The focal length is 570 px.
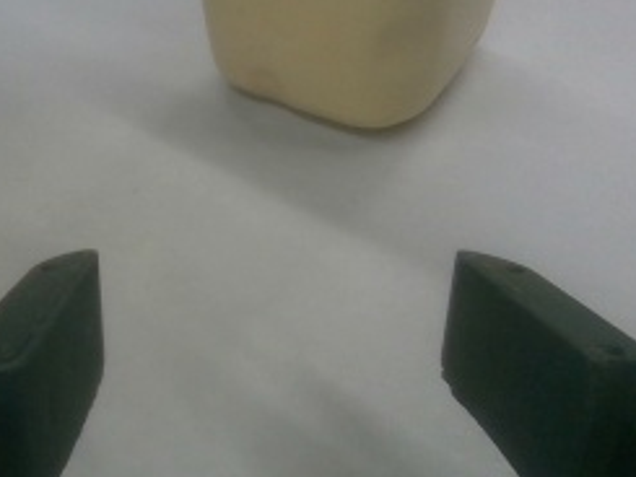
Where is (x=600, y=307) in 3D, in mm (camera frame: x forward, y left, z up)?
(155, -70, -18)

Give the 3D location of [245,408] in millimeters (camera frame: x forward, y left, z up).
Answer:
(134, 18, -41)

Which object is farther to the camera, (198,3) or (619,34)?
(198,3)

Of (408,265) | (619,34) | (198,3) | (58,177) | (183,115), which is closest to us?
(408,265)

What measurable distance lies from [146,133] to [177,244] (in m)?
0.057

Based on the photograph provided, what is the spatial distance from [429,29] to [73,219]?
12.1 cm

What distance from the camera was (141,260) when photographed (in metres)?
0.162

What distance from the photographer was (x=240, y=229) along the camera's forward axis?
0.170 meters

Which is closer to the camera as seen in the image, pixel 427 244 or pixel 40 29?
pixel 427 244

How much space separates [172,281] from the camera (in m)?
0.157

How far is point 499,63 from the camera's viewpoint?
0.226 meters

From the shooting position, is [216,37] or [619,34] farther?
[619,34]

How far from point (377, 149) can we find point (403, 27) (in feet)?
0.142

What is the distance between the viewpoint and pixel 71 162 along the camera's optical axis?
0.621 ft

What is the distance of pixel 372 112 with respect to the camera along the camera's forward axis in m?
0.184

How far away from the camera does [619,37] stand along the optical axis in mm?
236

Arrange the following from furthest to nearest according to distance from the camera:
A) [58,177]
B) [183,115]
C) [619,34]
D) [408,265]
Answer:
1. [619,34]
2. [183,115]
3. [58,177]
4. [408,265]

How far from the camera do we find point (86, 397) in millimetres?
86

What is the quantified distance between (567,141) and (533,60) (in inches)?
1.81

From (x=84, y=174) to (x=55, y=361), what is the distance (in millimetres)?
128

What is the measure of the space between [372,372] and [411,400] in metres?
0.011

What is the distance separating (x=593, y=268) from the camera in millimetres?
163

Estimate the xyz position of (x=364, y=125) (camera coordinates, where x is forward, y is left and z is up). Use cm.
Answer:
(18.9, -1.4, 3.7)
